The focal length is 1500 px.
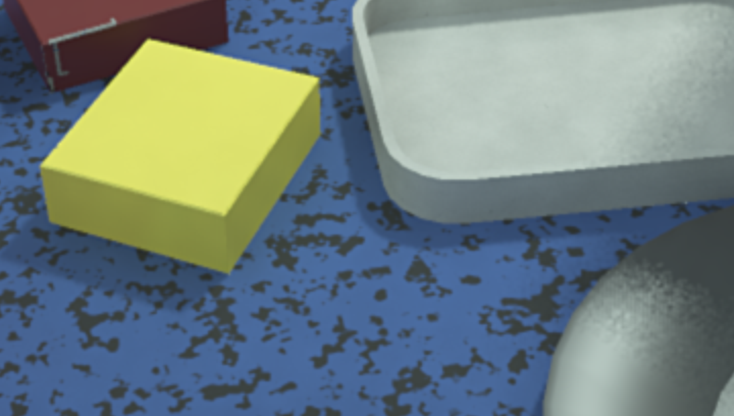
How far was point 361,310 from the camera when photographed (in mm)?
525

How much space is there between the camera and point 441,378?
502 millimetres

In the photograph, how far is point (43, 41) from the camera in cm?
60.2

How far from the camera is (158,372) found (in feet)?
1.65

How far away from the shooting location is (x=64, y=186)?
0.54 m
